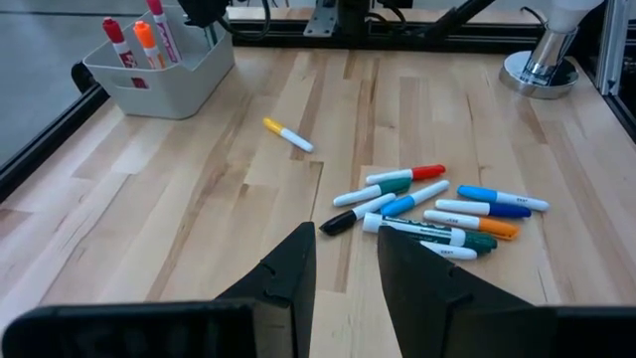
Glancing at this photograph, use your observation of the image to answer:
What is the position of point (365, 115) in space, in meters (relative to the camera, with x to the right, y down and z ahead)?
(0.060, -0.090, 0.439)

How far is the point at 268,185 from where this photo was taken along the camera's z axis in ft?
1.199

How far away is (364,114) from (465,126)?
13.2 cm

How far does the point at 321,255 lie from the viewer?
0.304m

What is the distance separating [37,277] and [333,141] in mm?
335

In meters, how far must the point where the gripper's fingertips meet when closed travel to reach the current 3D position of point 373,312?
0.183

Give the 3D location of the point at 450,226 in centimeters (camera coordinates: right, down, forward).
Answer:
(12.8, 4.3, 31.6)

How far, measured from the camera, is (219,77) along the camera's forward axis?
503 mm

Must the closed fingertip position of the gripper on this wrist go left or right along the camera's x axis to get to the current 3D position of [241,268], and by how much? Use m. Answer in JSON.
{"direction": "left", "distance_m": 0.083}

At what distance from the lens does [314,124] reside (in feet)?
1.417

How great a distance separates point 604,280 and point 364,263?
0.205 m

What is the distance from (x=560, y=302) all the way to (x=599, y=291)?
36 millimetres

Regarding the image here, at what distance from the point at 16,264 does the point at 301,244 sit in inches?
14.81

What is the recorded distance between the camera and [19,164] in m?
0.383

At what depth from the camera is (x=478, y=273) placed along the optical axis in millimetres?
284

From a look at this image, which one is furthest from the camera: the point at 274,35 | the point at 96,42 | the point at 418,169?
the point at 96,42

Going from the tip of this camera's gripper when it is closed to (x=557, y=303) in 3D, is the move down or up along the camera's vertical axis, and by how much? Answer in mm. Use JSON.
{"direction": "down", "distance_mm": 81}

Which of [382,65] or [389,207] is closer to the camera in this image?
[389,207]

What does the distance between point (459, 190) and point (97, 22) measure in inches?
141.52

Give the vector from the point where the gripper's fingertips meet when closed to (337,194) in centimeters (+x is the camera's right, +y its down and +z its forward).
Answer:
(0.8, -0.6, 24.2)

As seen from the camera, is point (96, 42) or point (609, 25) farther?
point (96, 42)

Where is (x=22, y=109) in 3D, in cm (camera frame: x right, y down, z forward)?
(-187.7, -45.4, 200.4)

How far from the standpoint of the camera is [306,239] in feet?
0.302

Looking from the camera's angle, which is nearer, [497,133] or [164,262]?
[164,262]

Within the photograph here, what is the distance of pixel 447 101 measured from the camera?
449 millimetres

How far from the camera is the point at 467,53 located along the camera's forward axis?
533mm

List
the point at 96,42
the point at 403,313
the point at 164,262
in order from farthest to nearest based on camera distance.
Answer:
1. the point at 96,42
2. the point at 164,262
3. the point at 403,313
